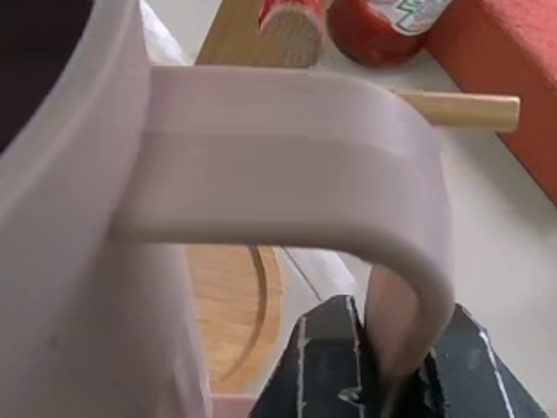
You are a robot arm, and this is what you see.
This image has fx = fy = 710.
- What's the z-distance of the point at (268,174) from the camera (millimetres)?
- Close to 62 millimetres.
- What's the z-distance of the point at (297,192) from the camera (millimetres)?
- Close to 61 millimetres.
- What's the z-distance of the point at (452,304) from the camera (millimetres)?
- Close to 65 millimetres.
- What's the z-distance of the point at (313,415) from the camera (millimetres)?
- Close to 67 millimetres.
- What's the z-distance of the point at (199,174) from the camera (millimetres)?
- Close to 62 millimetres.
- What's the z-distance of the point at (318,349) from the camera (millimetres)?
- Close to 76 millimetres.
